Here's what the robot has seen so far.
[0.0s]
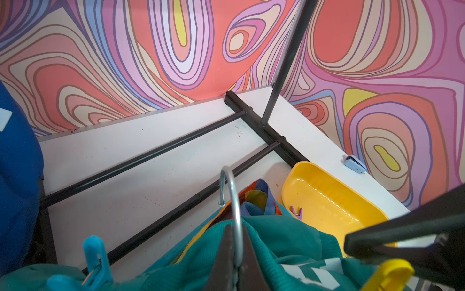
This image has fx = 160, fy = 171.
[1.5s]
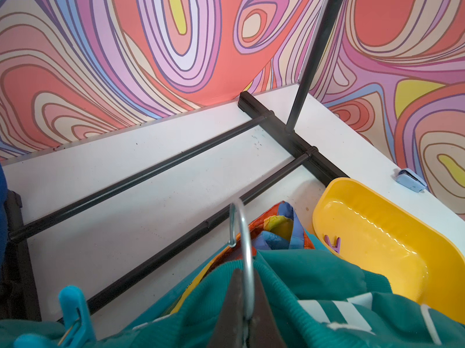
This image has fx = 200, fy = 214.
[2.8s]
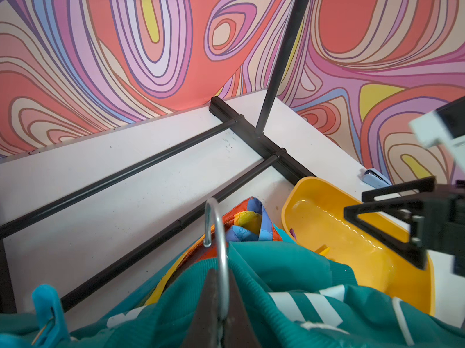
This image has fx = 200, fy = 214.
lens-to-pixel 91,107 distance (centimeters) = 46.2
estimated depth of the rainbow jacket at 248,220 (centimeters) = 28.8
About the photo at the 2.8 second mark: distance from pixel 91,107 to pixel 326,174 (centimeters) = 62.5
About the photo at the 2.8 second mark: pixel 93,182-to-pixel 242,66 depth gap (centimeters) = 30.9
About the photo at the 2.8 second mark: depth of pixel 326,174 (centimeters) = 53.7
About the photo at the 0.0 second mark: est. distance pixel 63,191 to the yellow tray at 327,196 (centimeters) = 60.0
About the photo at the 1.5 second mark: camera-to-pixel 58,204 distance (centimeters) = 38.1
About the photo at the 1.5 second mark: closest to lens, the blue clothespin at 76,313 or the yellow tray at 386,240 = blue clothespin
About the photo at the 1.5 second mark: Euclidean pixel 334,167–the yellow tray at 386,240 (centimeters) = 16.9
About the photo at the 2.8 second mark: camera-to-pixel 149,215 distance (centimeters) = 37.7
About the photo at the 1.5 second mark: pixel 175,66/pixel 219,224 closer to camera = pixel 219,224
